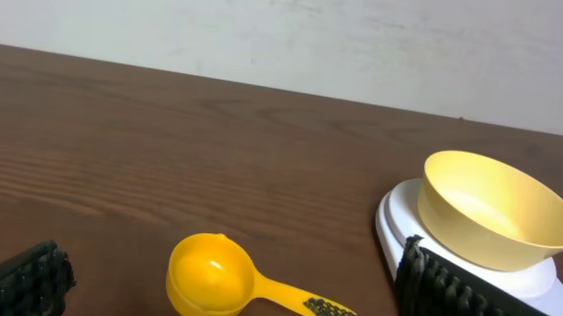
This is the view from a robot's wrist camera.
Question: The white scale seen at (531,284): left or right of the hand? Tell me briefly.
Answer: Easy: right.

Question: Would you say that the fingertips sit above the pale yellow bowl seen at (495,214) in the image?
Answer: No.

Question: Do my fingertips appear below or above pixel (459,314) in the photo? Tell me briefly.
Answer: In the photo, the fingertips are above pixel (459,314).

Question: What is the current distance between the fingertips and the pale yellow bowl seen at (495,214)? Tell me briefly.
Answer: Around 342 mm, I'd say.

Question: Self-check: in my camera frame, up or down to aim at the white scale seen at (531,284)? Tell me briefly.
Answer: Move the hand down.

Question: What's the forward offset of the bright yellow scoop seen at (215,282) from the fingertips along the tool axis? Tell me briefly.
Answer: 121 mm forward.

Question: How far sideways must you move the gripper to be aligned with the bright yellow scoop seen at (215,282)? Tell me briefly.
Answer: From here, 15 mm left.

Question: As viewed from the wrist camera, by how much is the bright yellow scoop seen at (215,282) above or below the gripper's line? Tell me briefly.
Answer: 139 mm down.

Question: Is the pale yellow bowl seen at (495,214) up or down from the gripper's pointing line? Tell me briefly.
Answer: Go down.

